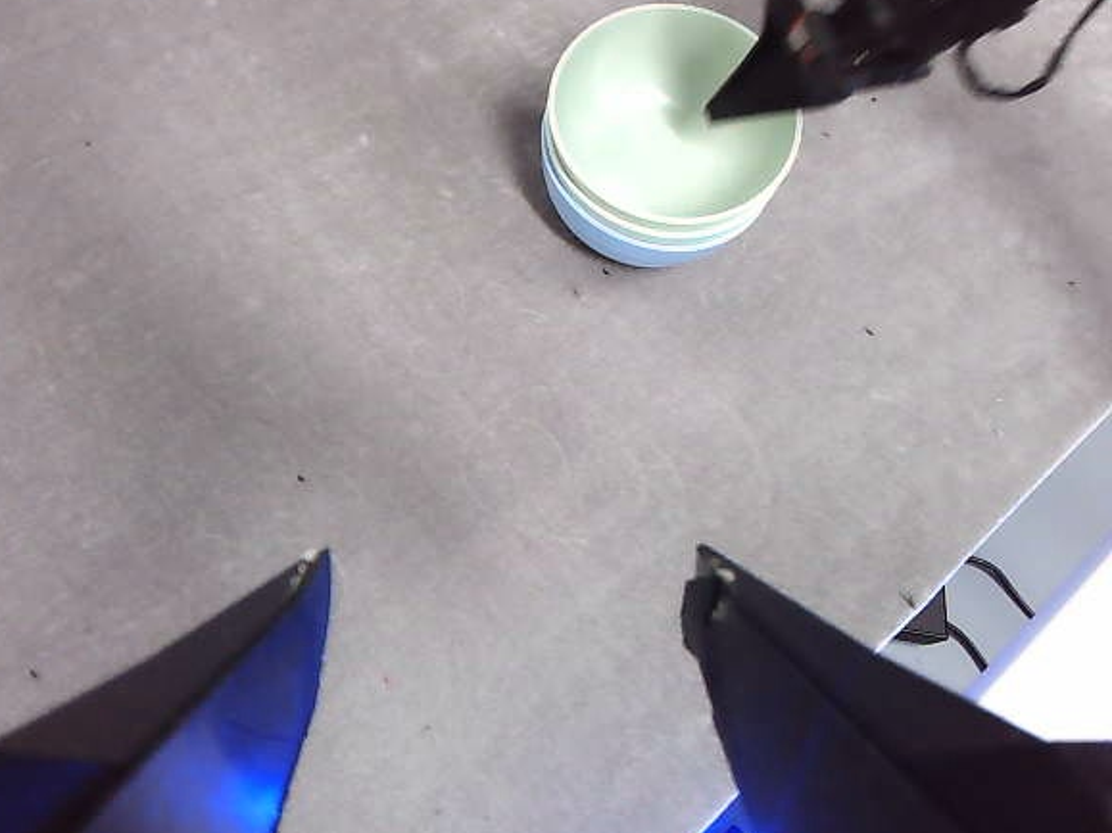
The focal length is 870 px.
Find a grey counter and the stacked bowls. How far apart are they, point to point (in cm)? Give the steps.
Grey counter: pixel (229, 286), depth ~ 49.5 cm
Stacked bowls: pixel (659, 141), depth ~ 54.4 cm
Gap across the image ~ 27.0 cm
Depth gap = 54.4 - 49.5 = 4.9 cm
Total distance = sqrt(gap across the image**2 + depth gap**2) = sqrt(27.0**2 + 4.9**2) = 27.4 cm
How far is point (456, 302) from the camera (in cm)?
51.1
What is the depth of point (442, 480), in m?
0.467
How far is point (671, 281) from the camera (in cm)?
53.8
